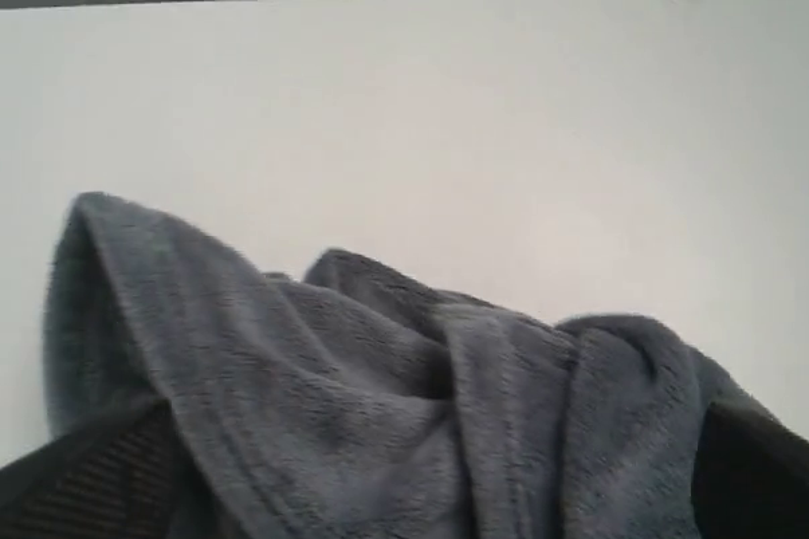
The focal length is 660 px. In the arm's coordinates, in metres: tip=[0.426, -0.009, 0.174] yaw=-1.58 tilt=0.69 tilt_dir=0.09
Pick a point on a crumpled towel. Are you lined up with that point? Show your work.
Crumpled towel: pixel (404, 444)
Where the gripper would land, going straight down: (449, 499)
Gap right in the picture ~ -0.016 m
Gap up in the picture ~ 0.018 m
Picture right, in the arm's axes = (cos(yaw), sin(yaw)) = (cos(-1.58), sin(-1.58)) = (-0.009, -1.000)
Picture up, in the arm's axes = (-sin(yaw), cos(yaw)) = (1.000, -0.009)
Move = gap right * picture right + gap up * picture up = -0.016 * (-0.009, -1.000) + 0.018 * (1.000, -0.009) = (0.018, 0.016) m
Goal = tip + move = (0.426, -0.009) + (0.018, 0.016) = (0.444, 0.007) m
Length of the move = sqrt(0.018**2 + 0.016**2) = 0.024 m
Lined up (within 0.02 m)? 0.024 >= 0.02, so no
